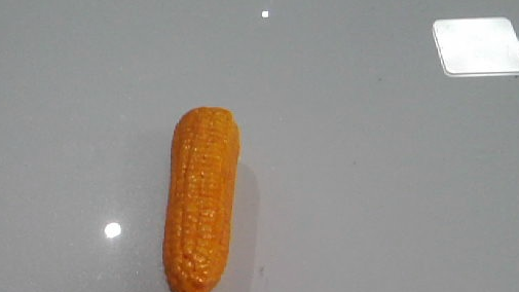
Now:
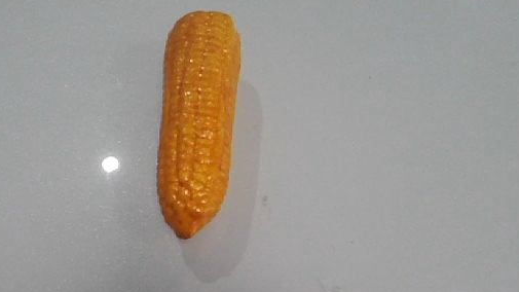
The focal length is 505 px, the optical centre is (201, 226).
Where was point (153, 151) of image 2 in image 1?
[159, 226]
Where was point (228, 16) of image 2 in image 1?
[228, 112]
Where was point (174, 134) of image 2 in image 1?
[179, 212]
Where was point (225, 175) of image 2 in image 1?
[225, 248]
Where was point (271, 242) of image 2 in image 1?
out of view
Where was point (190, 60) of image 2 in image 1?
[195, 148]
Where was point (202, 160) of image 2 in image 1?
[205, 236]
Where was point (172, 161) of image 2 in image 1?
[177, 236]
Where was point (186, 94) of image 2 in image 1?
[191, 177]
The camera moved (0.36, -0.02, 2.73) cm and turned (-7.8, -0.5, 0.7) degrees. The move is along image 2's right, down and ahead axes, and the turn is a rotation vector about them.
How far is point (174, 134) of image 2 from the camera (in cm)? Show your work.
In image 1: (179, 212)
Lens distortion: small
With the camera's turn undone = (179, 212) rotated by (7.8, 0.5, -0.7) degrees = (183, 143)
Parallax in x = 183 − 174 = 9 px, too small to triangulate
Depth by eye ≈ 26.3 cm
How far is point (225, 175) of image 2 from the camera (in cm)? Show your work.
In image 1: (225, 248)
Lens distortion: small
With the camera's turn undone = (225, 248) rotated by (7.8, 0.5, -0.7) degrees = (229, 179)
Parallax in x = 229 − 225 = 4 px, too small to triangulate
Depth by eye ≈ 26.4 cm
